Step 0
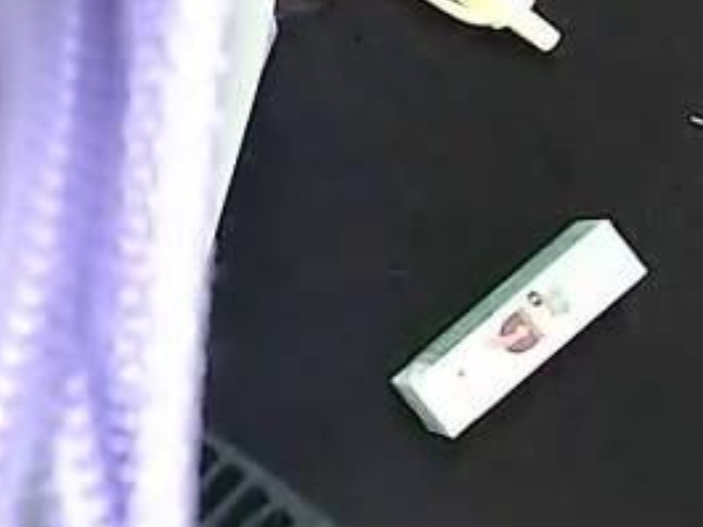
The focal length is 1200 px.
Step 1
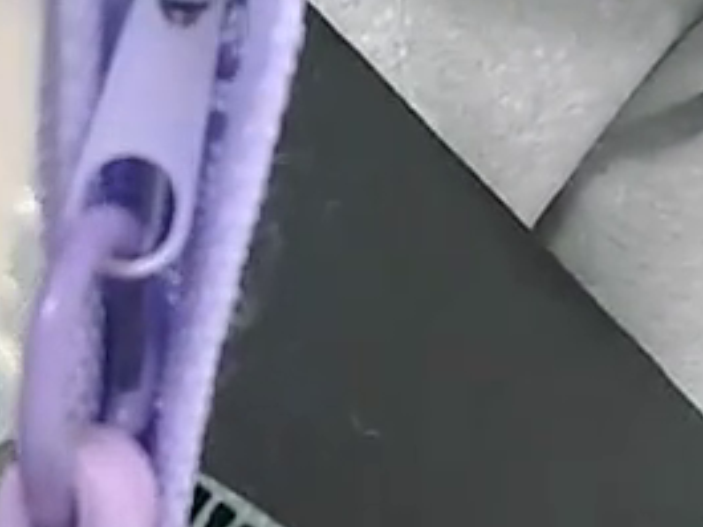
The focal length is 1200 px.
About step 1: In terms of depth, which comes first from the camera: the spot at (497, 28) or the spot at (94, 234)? The spot at (94, 234).
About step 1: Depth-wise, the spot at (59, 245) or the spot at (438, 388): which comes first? The spot at (59, 245).
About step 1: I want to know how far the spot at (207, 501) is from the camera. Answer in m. 0.120 m.
